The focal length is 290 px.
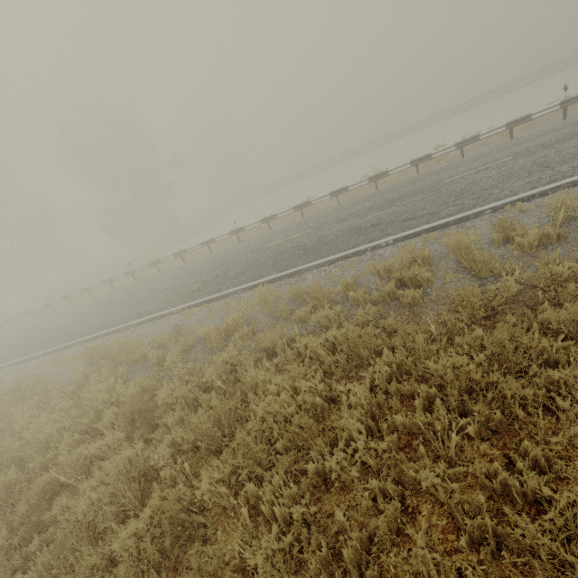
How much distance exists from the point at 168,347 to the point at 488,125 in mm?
29088

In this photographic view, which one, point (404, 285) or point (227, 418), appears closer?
point (227, 418)

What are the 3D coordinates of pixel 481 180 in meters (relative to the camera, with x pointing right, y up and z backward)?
(6.16, 3.48, -9.23)

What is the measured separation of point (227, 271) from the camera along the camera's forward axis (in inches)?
464

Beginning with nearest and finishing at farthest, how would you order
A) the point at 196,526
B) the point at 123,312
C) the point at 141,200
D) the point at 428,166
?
the point at 196,526
the point at 123,312
the point at 428,166
the point at 141,200

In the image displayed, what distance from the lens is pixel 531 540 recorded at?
2.37 meters

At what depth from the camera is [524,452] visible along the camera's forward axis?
2.83 m

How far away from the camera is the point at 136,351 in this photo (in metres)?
7.76

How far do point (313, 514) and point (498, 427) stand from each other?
2.21 meters

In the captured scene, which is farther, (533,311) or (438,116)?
(438,116)

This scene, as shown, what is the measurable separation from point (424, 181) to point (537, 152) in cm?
350

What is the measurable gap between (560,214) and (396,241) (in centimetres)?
340

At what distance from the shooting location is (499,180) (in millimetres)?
8664

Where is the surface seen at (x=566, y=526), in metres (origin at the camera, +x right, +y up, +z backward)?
(2.13, -1.82, -2.22)

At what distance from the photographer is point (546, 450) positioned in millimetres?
2854

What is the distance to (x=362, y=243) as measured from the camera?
8.76m

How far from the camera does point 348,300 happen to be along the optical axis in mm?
6508

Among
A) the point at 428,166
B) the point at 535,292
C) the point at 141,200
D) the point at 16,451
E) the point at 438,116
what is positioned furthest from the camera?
the point at 438,116

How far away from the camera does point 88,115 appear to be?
30.7 metres

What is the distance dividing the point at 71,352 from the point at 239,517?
11.4 m

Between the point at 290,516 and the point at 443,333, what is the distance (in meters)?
3.29

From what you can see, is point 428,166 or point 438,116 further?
point 438,116

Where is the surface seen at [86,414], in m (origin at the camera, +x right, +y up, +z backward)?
(-4.24, -2.63, -6.04)
